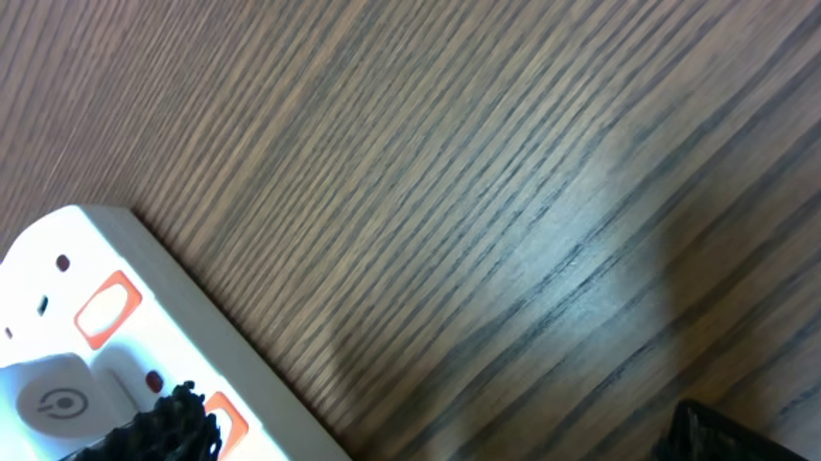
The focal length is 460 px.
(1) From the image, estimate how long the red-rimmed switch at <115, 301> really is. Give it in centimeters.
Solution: 2.1 centimeters
